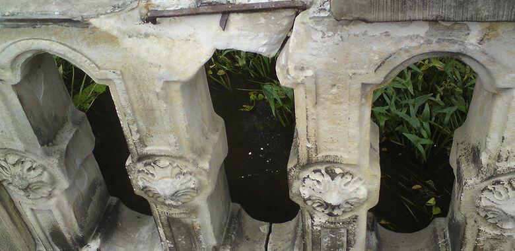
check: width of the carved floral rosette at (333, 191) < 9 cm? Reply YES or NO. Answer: NO
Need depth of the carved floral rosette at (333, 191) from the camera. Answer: It's about 2.075 m away.
